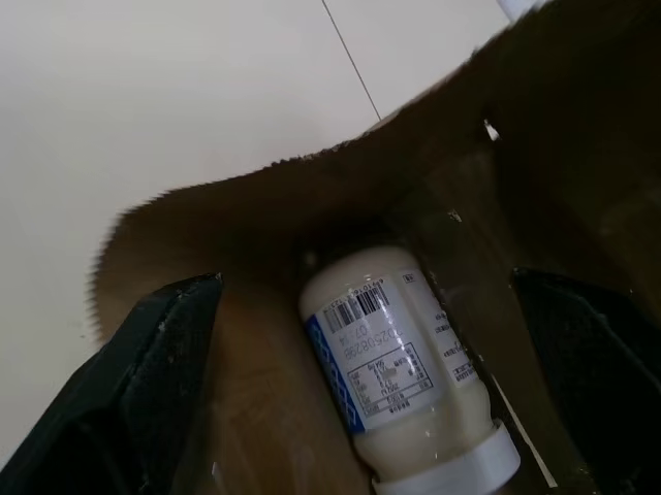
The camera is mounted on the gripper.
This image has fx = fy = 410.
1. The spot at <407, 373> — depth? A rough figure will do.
13 cm or so.
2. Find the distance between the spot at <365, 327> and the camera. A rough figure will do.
It's about 14 cm away.
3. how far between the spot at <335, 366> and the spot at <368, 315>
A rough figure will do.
I get 2 cm.
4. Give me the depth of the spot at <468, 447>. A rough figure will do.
It's roughly 13 cm from the lens.
